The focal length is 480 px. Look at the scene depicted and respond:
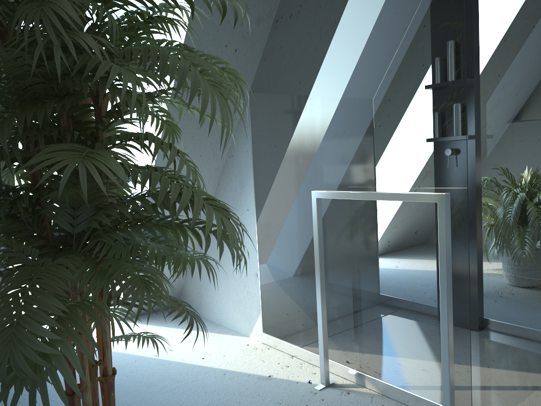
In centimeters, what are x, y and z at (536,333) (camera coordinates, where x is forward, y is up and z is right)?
(248, -67, 137)

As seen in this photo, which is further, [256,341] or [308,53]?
[256,341]

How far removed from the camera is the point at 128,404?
6.73ft

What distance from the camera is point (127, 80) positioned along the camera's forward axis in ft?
2.83

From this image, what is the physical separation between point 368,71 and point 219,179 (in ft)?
4.04

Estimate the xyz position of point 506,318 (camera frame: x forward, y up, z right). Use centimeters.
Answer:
(260, -62, 127)

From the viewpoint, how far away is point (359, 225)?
2.03 metres

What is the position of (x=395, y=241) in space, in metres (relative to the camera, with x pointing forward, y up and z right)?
(1.89, -0.15, 0.49)

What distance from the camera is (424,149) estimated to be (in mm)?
1751

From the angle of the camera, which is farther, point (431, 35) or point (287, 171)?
point (287, 171)

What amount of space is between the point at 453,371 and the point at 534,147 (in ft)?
4.42

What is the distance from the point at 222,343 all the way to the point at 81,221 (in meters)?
1.77

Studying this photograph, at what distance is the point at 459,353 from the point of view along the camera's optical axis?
1.72m

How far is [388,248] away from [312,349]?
73cm

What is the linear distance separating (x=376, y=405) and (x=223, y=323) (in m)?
1.27

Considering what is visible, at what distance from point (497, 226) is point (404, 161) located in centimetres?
109

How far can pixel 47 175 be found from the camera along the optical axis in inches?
29.9

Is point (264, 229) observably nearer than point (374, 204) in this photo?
No

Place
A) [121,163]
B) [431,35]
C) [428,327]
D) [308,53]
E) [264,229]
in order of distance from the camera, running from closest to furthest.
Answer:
1. [121,163]
2. [431,35]
3. [428,327]
4. [308,53]
5. [264,229]

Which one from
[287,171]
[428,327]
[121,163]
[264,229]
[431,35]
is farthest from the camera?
[264,229]

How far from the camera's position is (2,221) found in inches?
46.8

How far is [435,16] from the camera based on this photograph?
5.46 ft

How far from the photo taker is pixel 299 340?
2414mm
